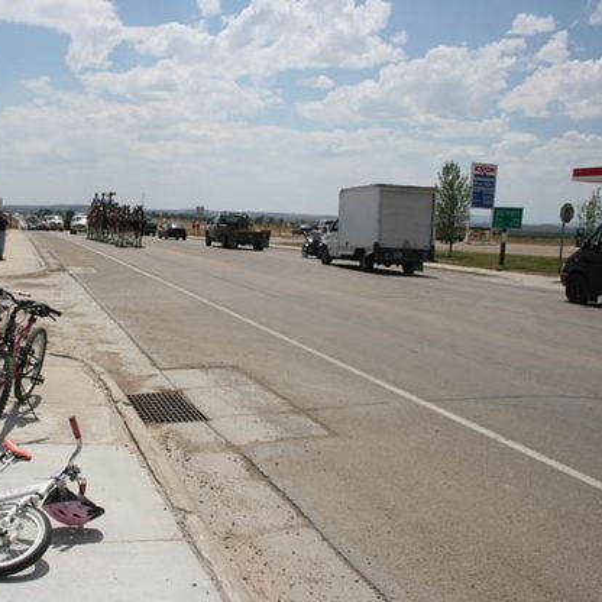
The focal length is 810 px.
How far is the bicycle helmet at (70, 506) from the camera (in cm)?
440.2
